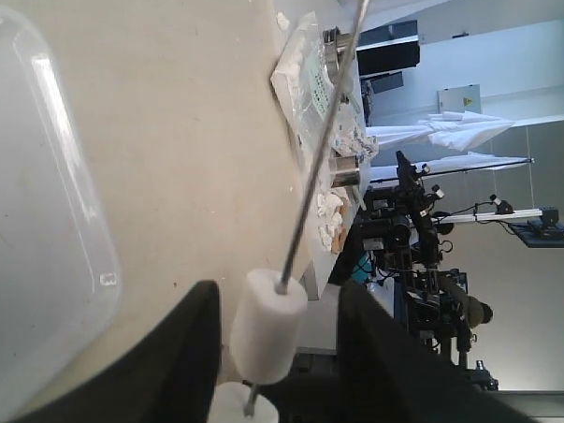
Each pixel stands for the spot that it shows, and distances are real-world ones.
### Checking: how far is the spot at pixel (7, 96) from the spot at pixel (438, 100)? Reply in plain English.
I'd say 589.0 cm.

### Depth to the spot at pixel (416, 354), please. Reply in plain English.
It's 8.5 cm away.

### distance from the spot at pixel (342, 166) to the spot at pixel (485, 90)? Reply in plain English.
516.4 cm or so.

